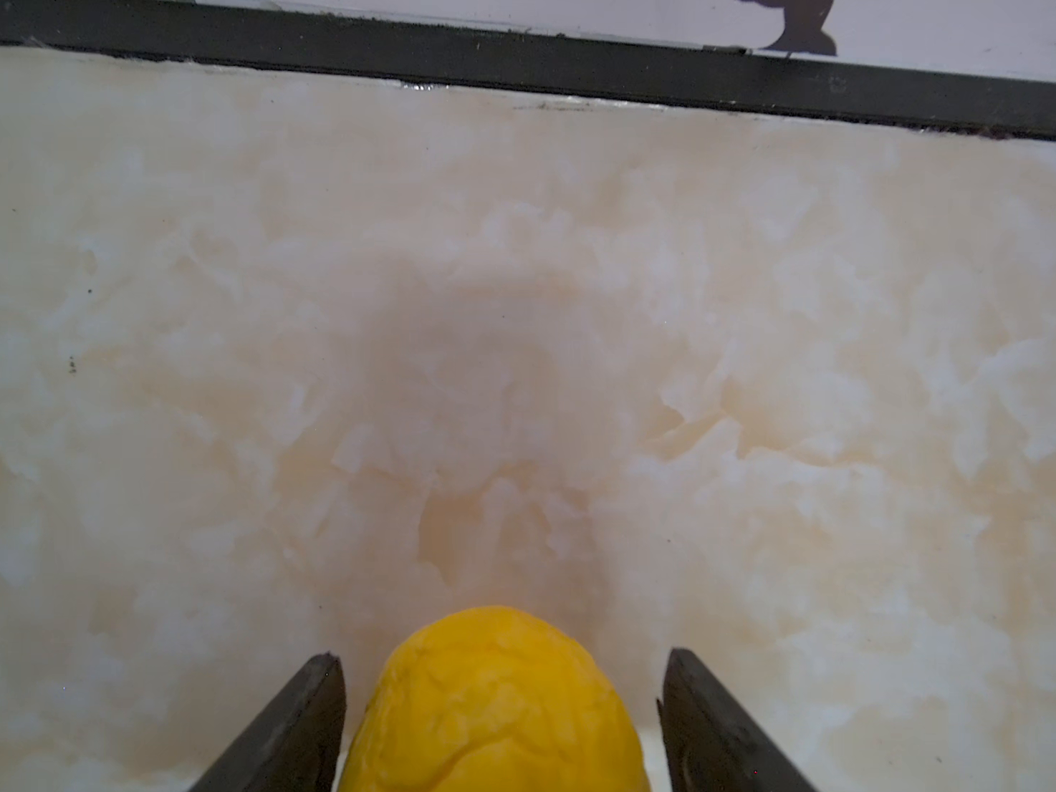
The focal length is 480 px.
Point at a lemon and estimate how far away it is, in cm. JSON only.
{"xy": [496, 750], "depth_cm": 6.6}
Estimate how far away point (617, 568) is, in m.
0.12
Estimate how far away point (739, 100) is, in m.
0.16
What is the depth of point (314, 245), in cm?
13.0
